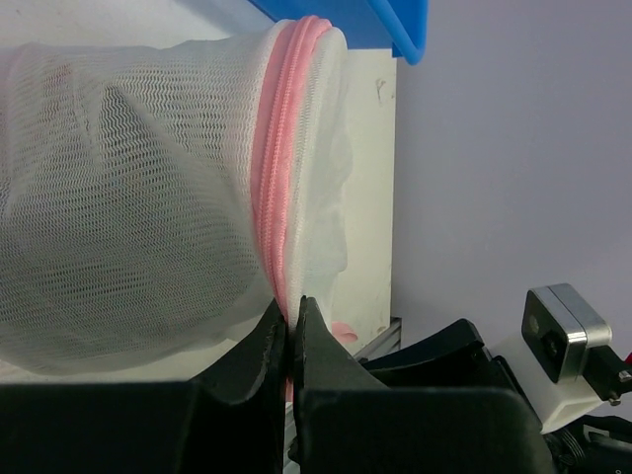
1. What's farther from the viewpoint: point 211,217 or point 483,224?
Point 483,224.
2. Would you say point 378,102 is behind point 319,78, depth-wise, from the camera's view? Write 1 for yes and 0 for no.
1
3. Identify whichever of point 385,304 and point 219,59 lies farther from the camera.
Point 385,304.
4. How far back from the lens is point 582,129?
25.3 inches.
